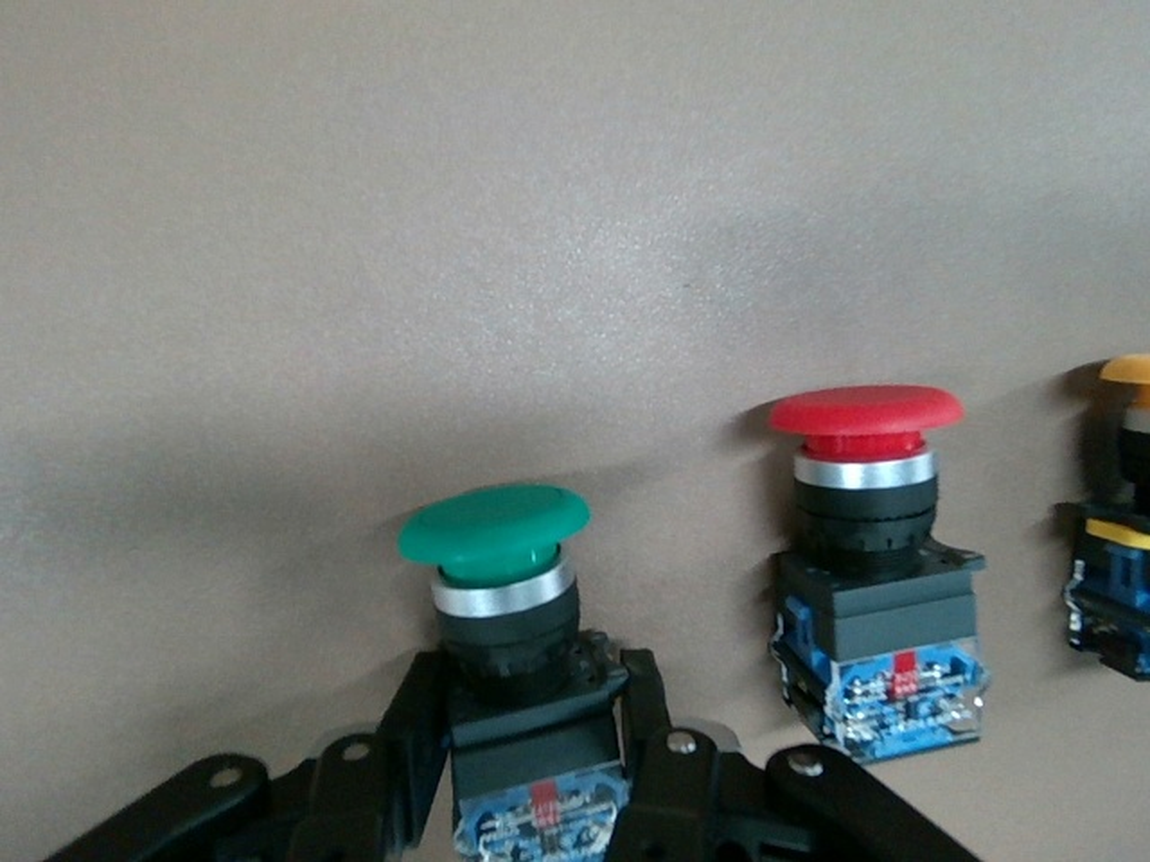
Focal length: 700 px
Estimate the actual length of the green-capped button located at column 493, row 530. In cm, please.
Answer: roughly 3.6 cm
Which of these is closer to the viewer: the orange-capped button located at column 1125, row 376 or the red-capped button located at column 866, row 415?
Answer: the red-capped button
